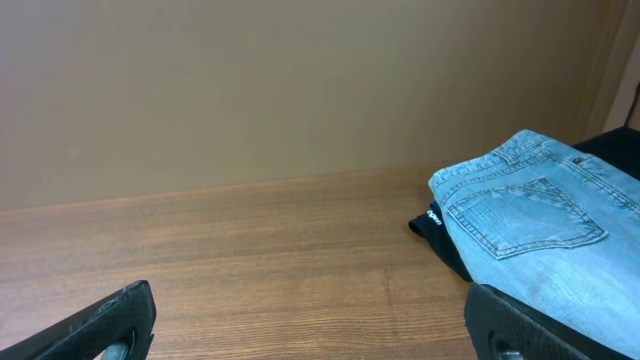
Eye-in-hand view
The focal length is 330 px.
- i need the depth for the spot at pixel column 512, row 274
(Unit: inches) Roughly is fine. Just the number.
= 12
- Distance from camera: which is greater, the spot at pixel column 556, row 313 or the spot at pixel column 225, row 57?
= spot at pixel column 225, row 57
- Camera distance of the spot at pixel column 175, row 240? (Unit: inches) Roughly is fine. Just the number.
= 19
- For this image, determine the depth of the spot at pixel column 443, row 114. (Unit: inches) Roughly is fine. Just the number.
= 24
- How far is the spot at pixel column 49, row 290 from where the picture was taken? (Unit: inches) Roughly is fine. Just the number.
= 16
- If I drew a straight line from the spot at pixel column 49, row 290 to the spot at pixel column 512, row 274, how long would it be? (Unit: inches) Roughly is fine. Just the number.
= 21
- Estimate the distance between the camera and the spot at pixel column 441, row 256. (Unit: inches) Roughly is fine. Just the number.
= 15
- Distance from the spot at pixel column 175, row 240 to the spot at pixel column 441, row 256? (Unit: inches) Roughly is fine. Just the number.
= 15
